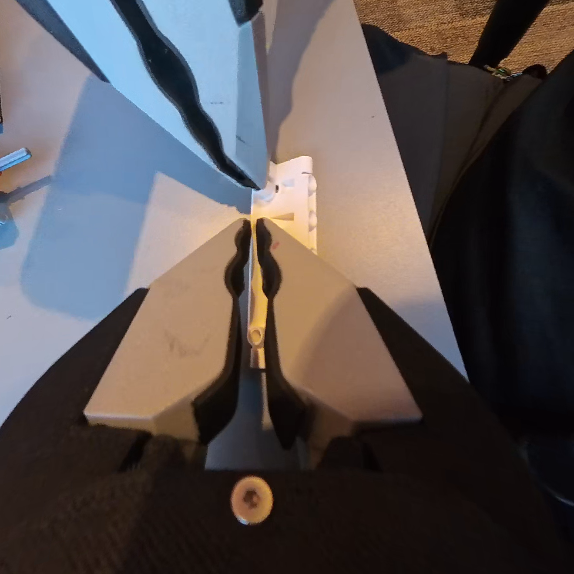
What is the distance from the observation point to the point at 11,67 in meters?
0.16

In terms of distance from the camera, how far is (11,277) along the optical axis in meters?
0.14

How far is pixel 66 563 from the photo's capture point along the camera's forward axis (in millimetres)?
45

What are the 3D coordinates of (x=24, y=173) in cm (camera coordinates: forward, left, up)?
(15.1, 12.6, 5.5)

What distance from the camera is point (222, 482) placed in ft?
0.18

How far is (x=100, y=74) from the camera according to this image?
0.366 ft

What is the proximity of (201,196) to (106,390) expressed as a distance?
0.11 m

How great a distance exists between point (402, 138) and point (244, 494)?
0.26m

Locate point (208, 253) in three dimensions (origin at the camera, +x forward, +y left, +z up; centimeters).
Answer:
(10.7, 2.5, 1.1)

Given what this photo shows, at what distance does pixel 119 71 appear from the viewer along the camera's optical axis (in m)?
0.11

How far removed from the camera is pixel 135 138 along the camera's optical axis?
15.7cm

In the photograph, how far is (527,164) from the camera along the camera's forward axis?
17.9 centimetres

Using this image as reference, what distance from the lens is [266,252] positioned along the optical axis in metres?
0.11

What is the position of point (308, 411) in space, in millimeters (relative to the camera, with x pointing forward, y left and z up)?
(71, -3, -23)

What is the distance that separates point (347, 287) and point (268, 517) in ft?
0.20
